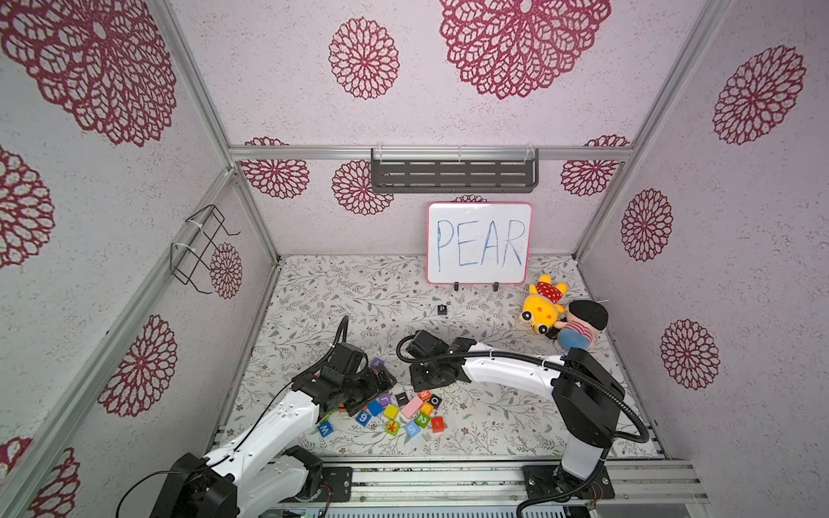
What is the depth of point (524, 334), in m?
1.021
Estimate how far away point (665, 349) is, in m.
0.865
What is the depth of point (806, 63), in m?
0.557
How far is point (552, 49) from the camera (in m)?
0.772
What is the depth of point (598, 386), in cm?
51.0
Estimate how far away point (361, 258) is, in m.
1.235
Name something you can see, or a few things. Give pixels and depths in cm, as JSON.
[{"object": "orange B letter block", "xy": [426, 408], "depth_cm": 85.4}, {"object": "red cube block", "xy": [438, 423], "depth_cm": 82.3}, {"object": "blue W letter block", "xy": [325, 429], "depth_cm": 82.2}, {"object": "long pink block", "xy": [416, 403], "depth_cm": 87.5}, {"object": "black I letter block", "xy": [402, 399], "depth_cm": 87.4}, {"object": "yellow plush toy", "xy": [542, 308], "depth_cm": 99.7}]
